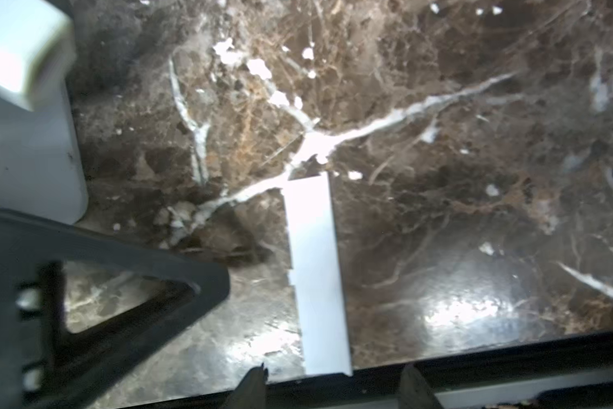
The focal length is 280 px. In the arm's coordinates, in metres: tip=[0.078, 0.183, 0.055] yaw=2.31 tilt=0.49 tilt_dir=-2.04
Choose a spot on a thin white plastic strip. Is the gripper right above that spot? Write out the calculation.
Thin white plastic strip: at (315, 274)
Where the gripper would land: (351, 317)
Offset right in the picture ~ -0.019 m
Offset up in the picture ~ 0.020 m
Picture right, in the arm's axes = (cos(yaw), sin(yaw)) = (cos(2.31), sin(2.31)) = (-0.674, 0.739)
Picture up, in the arm's axes = (-sin(yaw), cos(yaw)) = (-0.739, -0.674)
Move = offset right * picture right + offset up * picture up = -0.019 * (-0.674, 0.739) + 0.020 * (-0.739, -0.674) = (-0.002, -0.028) m
New position = tip + move = (0.078, 0.183) + (-0.002, -0.028) = (0.076, 0.155) m
Distance to move = sqrt((-0.002)**2 + (-0.028)**2) = 0.028 m
Lined up (within 0.02 m)? 0.028 >= 0.02, so no
